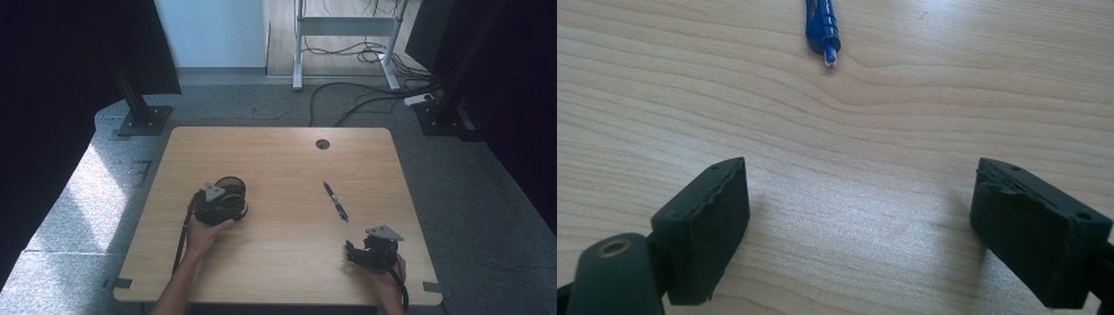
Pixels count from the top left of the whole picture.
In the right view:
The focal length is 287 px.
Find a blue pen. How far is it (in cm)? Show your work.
Location: (820, 27)
Endpoints: (805, 33), (837, 33)
Size in pixels = 837 - 805 = 32 px
Real size ≈ 1.6 cm
Distance from the camera = focal length * real size / size in pixels = 287 * 1.6 / 32 = 14.4 cm
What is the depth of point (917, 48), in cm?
14.4
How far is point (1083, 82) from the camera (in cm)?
13.4
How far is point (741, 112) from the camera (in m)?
0.125
